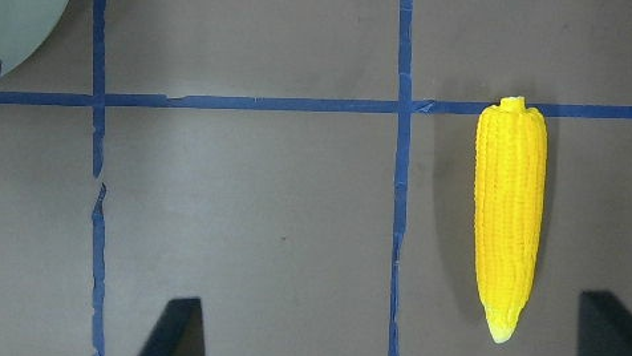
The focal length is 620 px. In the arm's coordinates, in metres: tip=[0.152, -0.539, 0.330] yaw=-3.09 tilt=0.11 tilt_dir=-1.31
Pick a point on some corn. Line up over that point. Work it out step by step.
Corn: pixel (510, 211)
Spot straight below the gripper: (370, 159)
Offset right in the picture ≈ 0.099 m
Offset up in the picture ≈ -0.035 m
Picture right, in the arm's axes = (cos(yaw), sin(yaw)) = (cos(-3.09), sin(-3.09)) = (-0.999, -0.052)
Picture up, in the arm's axes = (-sin(yaw), cos(yaw)) = (0.052, -0.999)
Move = offset right × picture right + offset up × picture up = 0.099 × (-0.999, -0.052) + (-0.035) × (0.052, -0.999) = (-0.101, 0.030) m
Target = tip + move = (0.152, -0.539) + (-0.101, 0.030) = (0.051, -0.509) m
Length of the move = √((-0.101)² + 0.030²) = 0.105 m
Lined up before the move (within 0.02 m)? 0.105 ≥ 0.02, so no
